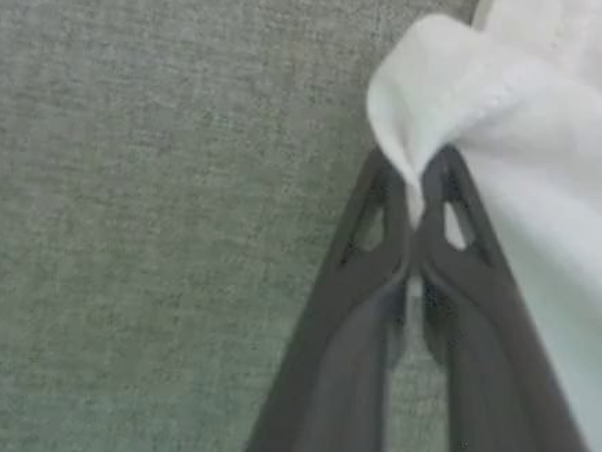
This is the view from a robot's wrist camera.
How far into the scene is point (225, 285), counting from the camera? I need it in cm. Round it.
12 centimeters
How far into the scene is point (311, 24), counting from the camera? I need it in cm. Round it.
12 centimeters
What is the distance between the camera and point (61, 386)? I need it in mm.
119 millimeters
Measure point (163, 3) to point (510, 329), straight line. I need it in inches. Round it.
3 inches
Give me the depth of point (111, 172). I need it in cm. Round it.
12 centimeters
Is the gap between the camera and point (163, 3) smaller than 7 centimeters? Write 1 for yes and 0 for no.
0
